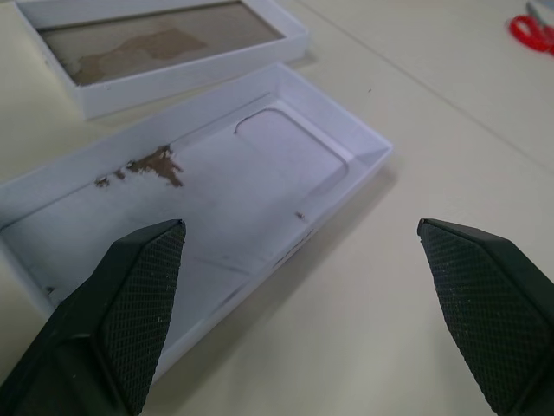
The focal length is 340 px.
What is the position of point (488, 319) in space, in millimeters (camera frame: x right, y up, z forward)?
(46, -24, 71)

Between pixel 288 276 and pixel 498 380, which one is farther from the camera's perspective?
pixel 288 276

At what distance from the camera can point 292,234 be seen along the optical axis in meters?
0.19

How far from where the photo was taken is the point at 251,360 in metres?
0.15

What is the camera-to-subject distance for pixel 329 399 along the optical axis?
144 mm

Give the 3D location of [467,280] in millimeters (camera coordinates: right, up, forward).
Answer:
(45, -17, 78)

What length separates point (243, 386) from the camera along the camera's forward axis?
0.14 meters

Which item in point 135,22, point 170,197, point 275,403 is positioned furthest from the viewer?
point 135,22

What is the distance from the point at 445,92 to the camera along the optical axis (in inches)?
12.46

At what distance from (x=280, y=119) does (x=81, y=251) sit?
0.504 ft

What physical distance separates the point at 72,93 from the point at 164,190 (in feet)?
0.28

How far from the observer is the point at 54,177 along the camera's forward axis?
0.553ft

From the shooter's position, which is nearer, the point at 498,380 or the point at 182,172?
the point at 498,380

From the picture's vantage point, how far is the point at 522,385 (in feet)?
0.20

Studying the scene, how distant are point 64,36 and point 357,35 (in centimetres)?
26.5

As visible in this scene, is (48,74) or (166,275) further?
(48,74)

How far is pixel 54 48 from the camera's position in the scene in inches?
9.18

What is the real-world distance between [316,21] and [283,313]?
0.30m

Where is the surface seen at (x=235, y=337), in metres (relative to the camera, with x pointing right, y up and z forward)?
(-0.017, -0.058, 0.151)

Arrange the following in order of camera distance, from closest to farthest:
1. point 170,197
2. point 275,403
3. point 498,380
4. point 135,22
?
point 498,380, point 275,403, point 170,197, point 135,22

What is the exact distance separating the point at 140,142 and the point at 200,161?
0.04 meters

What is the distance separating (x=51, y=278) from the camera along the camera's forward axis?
0.15 m

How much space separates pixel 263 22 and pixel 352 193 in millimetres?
207
